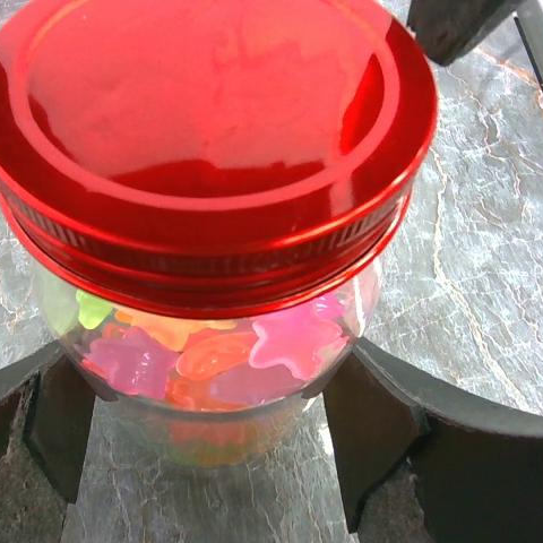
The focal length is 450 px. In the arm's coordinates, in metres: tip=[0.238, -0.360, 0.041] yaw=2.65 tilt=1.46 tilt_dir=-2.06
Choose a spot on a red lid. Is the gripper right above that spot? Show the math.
Red lid: pixel (206, 158)
Spot straight below the gripper: (212, 328)
Gap right in the image ≈ 0.009 m
Gap up in the image ≈ -0.027 m (measured in the arm's xy plane; from this camera angle, the point appears above the landing spot)
Image right, in the arm's axes = (cos(yaw), sin(yaw)) = (cos(2.65), sin(2.65)) = (-0.882, 0.472)
Image up, in the arm's axes = (-sin(yaw), cos(yaw)) = (-0.472, -0.882)
Move = gap right × image right + gap up × image up = 0.009 × (-0.882, 0.472) + (-0.027) × (-0.472, -0.882) = (0.005, 0.028) m
Target = tip + move = (0.238, -0.360) + (0.005, 0.028) = (0.243, -0.332) m
Distance to move = √(0.005² + 0.028²) = 0.028 m
Lined up (within 0.02 m)? 0.028 ≥ 0.02, so no
